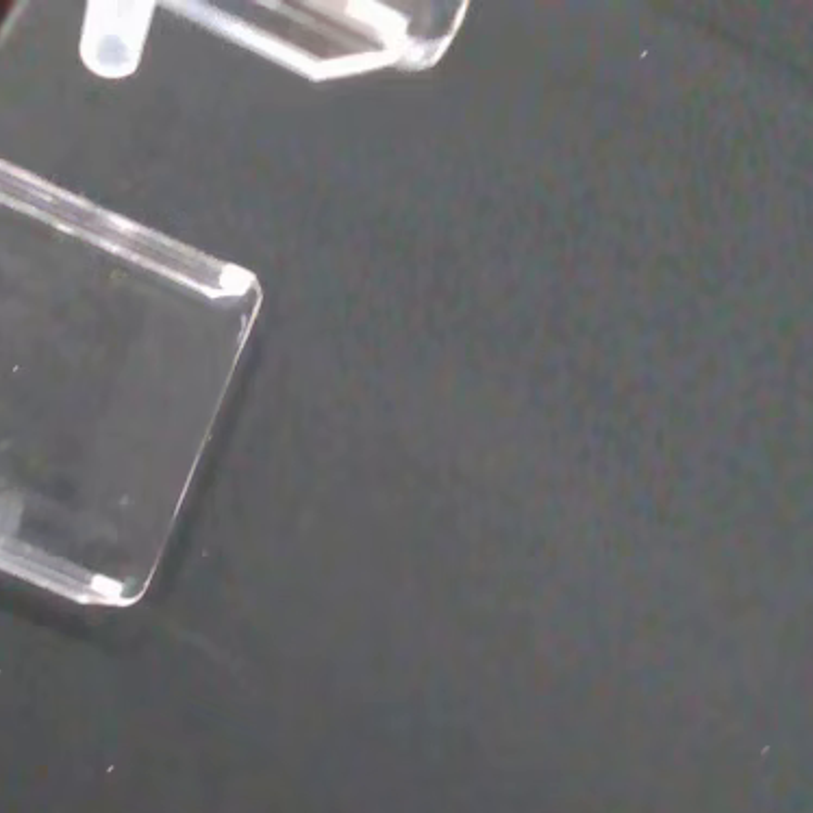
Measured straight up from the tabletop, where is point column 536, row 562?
0.0 centimetres
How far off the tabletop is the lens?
29.6 centimetres
